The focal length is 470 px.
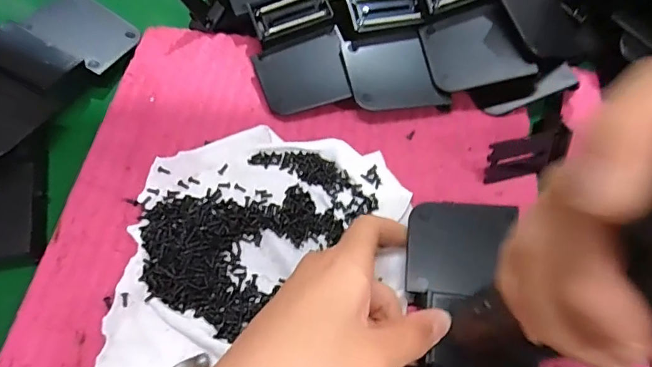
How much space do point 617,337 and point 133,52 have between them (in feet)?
1.26

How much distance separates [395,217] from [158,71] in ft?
0.72

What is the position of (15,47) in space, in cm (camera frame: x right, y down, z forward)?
(-21.7, -9.6, 34.7)

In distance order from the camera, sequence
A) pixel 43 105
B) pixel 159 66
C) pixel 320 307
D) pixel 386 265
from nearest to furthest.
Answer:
pixel 320 307 < pixel 386 265 < pixel 43 105 < pixel 159 66

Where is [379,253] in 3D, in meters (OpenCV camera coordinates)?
(0.034, 0.045, 0.301)

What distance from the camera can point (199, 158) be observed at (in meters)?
0.34

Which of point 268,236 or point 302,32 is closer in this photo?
point 268,236

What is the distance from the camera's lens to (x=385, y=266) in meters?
0.30

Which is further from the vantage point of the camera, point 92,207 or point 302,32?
point 302,32

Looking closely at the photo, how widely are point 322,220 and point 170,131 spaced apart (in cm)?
13.4

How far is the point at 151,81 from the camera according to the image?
37.5 cm

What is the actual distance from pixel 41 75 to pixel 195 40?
114 mm

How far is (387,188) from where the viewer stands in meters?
0.32

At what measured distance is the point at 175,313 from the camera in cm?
28.4

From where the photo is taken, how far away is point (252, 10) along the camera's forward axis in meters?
0.37

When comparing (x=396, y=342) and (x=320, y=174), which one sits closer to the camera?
(x=396, y=342)

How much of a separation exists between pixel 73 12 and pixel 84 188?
152 millimetres

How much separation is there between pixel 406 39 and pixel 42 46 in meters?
0.27

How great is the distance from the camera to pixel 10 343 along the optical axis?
286mm

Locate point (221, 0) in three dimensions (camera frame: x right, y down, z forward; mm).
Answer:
(-87, -153, 401)

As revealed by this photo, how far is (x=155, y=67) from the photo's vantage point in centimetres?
38.2

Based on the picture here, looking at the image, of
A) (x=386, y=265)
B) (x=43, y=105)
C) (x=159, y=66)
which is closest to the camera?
(x=386, y=265)

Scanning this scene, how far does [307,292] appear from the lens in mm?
219
